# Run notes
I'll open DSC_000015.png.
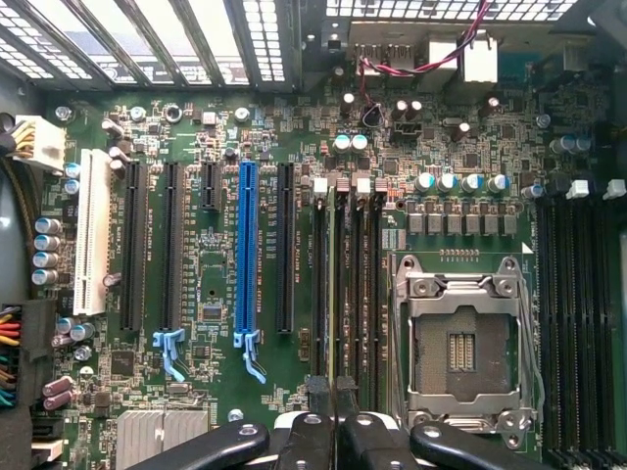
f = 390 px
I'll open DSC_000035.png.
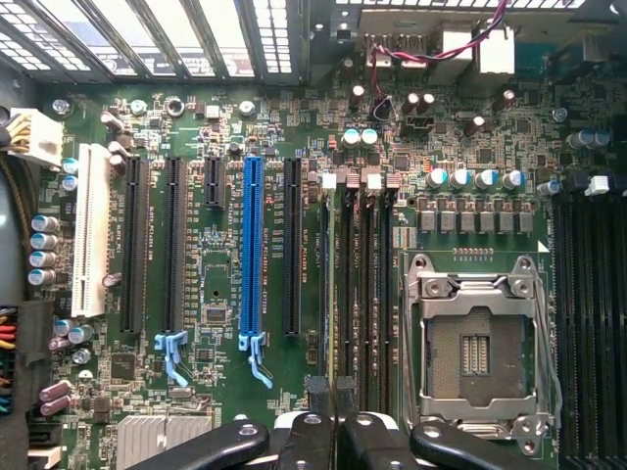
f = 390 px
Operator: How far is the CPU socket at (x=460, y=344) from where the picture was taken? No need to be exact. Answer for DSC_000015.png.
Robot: 21 cm
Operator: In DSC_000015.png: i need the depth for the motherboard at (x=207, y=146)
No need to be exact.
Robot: 22 cm
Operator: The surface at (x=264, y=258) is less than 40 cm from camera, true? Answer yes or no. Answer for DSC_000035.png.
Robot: yes
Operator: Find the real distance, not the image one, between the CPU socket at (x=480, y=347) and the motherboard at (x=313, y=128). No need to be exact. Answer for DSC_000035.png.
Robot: 14 cm
